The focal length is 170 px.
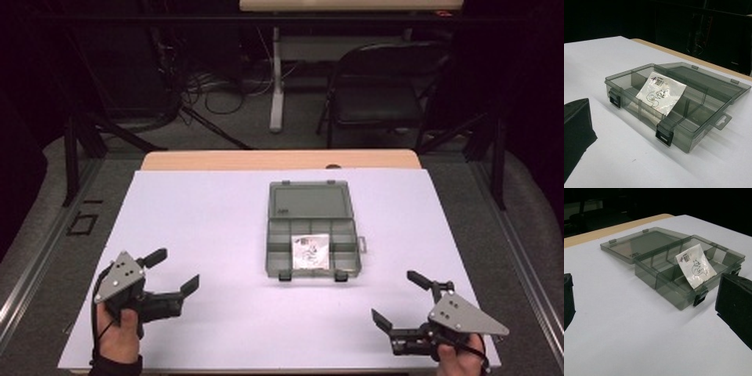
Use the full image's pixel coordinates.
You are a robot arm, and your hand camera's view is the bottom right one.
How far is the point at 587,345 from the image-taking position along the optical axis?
0.219 meters

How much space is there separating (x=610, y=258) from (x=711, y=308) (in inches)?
9.66

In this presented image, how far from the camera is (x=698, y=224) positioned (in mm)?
626

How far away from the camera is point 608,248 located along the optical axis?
0.393 m

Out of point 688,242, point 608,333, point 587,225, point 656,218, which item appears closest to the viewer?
point 608,333

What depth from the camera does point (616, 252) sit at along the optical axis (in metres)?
0.373

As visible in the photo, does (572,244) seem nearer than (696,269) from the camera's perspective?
No

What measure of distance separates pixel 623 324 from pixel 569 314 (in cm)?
17.5

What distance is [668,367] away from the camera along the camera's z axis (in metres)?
0.216

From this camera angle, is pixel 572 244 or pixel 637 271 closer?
pixel 637 271

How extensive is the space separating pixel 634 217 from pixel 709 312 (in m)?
1.224

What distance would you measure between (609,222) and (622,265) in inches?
35.52

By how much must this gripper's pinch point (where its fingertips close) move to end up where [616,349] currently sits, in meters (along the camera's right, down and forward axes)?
(-0.049, 0.083, 0.108)

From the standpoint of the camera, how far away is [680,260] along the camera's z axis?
33.0 centimetres

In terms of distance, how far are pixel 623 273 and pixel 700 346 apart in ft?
0.657

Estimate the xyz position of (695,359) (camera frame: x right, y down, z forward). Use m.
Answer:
(0.048, 0.102, 0.229)

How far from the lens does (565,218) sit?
1.539m

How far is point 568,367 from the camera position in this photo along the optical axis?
0.193 meters

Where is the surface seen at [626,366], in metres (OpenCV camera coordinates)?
(-0.040, 0.105, 0.208)

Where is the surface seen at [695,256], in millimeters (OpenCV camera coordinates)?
(74, -51, 357)

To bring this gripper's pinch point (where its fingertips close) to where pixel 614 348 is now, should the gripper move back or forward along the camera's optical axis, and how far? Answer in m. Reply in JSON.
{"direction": "forward", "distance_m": 0.109}

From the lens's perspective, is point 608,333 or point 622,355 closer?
point 622,355

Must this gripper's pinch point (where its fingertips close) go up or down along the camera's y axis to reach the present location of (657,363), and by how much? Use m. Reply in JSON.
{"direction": "down", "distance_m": 0.096}

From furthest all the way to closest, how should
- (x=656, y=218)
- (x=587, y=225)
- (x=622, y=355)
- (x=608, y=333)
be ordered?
1. (x=587, y=225)
2. (x=656, y=218)
3. (x=608, y=333)
4. (x=622, y=355)

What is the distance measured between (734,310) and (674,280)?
259 mm

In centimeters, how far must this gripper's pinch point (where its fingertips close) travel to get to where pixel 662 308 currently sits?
18.1

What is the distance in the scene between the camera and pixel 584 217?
1.168 m
